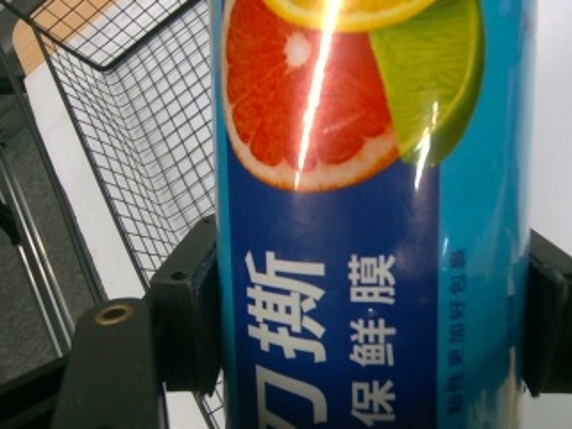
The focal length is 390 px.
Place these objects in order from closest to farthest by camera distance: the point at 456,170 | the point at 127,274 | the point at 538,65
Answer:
the point at 456,170 < the point at 538,65 < the point at 127,274

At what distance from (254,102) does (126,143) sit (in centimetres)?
29.1

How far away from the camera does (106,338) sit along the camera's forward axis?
6.5 centimetres

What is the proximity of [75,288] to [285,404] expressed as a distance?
1.290 meters

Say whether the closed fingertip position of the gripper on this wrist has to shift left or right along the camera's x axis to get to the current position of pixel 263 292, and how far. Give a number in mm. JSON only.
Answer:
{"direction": "left", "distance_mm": 22}

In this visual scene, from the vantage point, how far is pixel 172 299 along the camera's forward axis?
73 mm

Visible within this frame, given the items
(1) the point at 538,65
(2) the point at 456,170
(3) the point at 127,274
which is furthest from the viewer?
(3) the point at 127,274

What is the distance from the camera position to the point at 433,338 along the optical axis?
58 mm

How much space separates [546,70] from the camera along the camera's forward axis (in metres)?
0.245

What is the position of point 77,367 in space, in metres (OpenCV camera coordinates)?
(-0.030, 0.022, 0.059)

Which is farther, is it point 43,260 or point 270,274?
point 43,260

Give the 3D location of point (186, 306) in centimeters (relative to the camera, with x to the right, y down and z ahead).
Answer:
(-1.8, 1.7, 7.3)

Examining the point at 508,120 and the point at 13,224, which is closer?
the point at 508,120

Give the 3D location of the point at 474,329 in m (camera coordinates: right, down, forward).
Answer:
(0.030, 0.018, 0.060)

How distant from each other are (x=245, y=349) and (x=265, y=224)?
0.076 feet

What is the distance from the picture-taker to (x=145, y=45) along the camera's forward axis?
1.172 feet

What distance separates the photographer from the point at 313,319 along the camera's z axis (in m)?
0.061

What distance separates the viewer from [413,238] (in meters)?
0.057

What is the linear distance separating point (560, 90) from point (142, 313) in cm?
28.5

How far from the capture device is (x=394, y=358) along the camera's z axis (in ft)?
0.193

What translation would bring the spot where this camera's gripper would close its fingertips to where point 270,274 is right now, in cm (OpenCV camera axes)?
(-2.0, 0.2, -4.9)

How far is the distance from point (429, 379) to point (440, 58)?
4.8cm

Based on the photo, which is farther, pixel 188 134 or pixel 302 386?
pixel 188 134

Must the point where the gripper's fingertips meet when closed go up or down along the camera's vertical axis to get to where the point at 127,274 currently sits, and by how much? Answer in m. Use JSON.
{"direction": "down", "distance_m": 0.041}

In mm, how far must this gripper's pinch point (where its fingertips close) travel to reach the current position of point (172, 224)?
231

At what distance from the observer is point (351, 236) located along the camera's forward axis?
58 mm

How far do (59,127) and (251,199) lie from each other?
0.377 metres
